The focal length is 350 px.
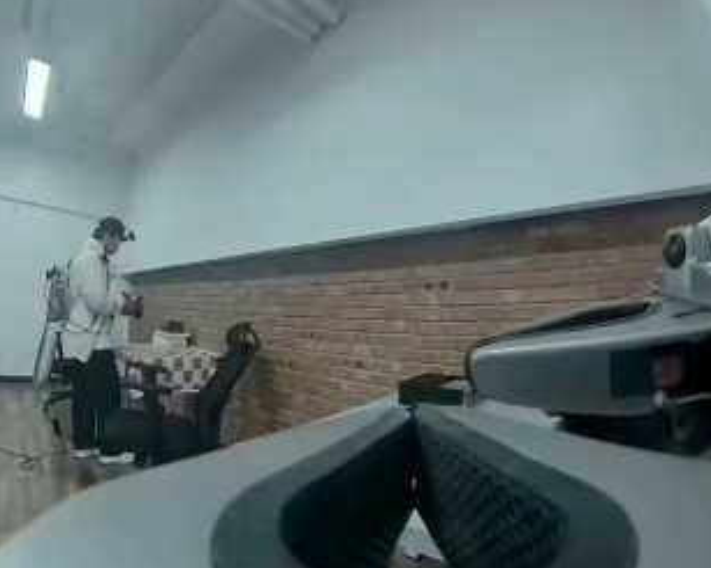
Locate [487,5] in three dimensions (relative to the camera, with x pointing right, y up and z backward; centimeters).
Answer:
(53.8, 118.0, -113.1)

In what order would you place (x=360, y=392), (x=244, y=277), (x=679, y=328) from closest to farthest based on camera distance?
1. (x=679, y=328)
2. (x=360, y=392)
3. (x=244, y=277)

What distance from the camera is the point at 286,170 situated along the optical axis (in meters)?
1.97

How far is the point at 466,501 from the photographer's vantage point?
0.08 m

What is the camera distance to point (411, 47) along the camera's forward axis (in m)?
1.40

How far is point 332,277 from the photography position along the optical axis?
1846 mm

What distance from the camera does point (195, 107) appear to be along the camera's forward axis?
10.305 ft

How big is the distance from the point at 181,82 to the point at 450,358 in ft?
11.22

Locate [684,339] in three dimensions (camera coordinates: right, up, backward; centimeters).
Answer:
(11.7, -2.5, -9.5)

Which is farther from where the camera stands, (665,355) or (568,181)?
(568,181)

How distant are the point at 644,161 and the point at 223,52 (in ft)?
10.08

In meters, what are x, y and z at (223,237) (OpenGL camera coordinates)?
(-0.937, 0.312, -2.422)

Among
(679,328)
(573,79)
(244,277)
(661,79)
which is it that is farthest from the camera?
(244,277)

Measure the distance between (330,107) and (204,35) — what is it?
5.135 feet

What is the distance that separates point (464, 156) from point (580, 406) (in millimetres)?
1259

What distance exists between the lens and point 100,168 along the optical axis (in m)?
4.25

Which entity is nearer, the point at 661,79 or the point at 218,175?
the point at 661,79

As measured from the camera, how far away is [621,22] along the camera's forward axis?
779 mm

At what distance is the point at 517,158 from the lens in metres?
1.07

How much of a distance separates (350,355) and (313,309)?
356 mm

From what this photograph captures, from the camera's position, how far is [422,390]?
1.20 meters

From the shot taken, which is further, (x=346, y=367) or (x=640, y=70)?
(x=346, y=367)

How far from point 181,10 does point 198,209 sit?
5.195 ft
